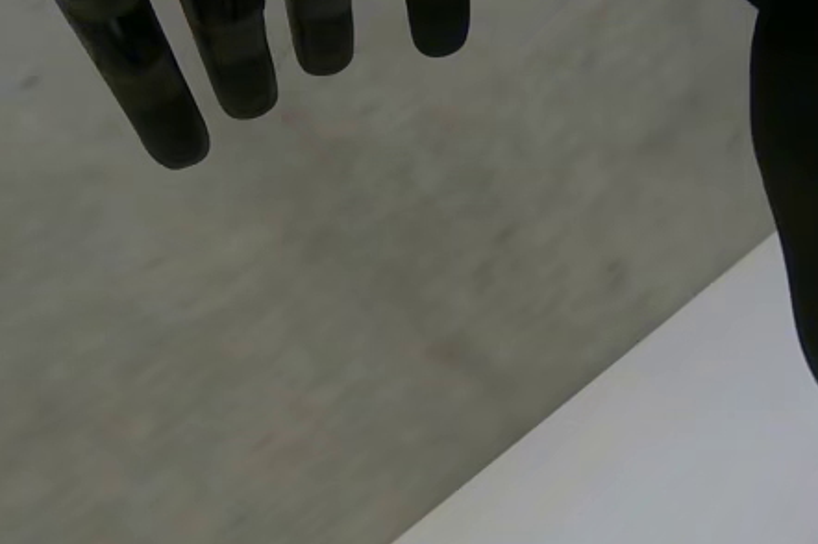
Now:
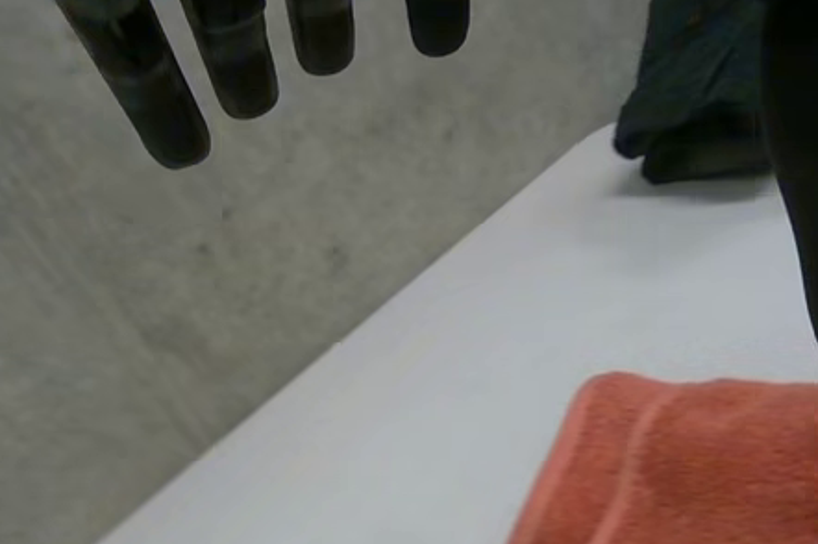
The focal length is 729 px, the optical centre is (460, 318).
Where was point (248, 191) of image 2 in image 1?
[520, 216]
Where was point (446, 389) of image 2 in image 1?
[729, 411]
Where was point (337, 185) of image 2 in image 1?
[608, 207]
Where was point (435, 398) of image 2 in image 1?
[717, 421]
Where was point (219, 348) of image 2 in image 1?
[492, 370]
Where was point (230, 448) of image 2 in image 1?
[502, 468]
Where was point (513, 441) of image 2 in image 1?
[812, 467]
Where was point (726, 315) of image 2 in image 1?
out of view
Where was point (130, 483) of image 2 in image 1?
[411, 496]
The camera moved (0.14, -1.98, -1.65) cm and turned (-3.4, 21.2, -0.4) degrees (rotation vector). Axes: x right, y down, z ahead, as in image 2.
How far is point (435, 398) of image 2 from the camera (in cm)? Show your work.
Match in image 1: (717, 421)
Lens distortion: small
With the camera's turn undone = (717, 421) rotated by (3.4, -21.2, 0.4) degrees = (436, 373)
Disparity in y = 373 - 398 = -25 px
Pixels from centre = 373 - 318 = 55 px
Depth = (focal length · move down - pixels from centre · move ahead) / disparity = (729 · (-1.98) - 55 · (-1.65)) / (-25) = (-1443.42 - (-90.75)) / (-25) = -1352.67 / (-25) = 54.1 cm
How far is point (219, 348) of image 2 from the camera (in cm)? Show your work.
Match in image 1: (492, 370)
Lens distortion: small
With the camera's turn undone = (492, 370) rotated by (3.4, -21.2, 0.4) degrees = (213, 327)
Disparity in y = 327 - 348 = -21 px
Pixels from centre = 327 - 318 = 9 px
Depth = (focal length · move down - pixels from centre · move ahead) / disparity = (729 · (-1.98) - 9 · (-1.65)) / (-21) = (-1443.42 - (-14.85)) / (-21) = -1428.57 / (-21) = 68.0 cm
